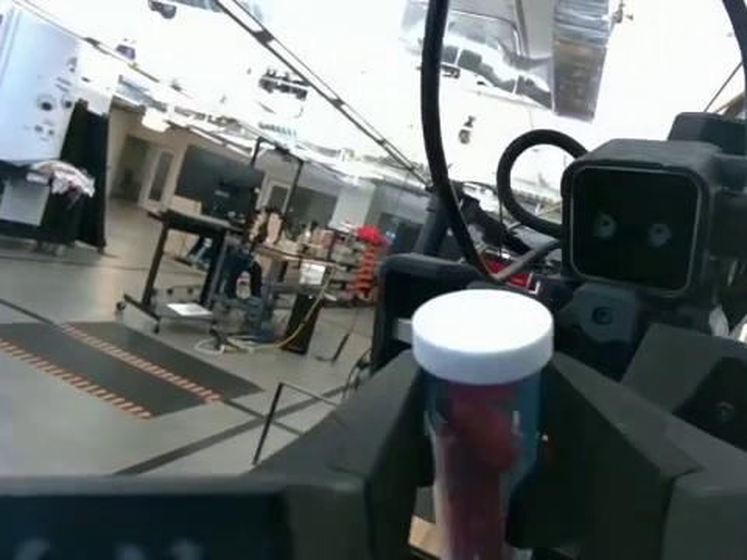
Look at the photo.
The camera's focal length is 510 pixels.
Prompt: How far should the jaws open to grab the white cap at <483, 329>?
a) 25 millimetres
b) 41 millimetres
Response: a

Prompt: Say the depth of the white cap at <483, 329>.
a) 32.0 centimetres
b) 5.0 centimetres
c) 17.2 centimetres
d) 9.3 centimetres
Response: d

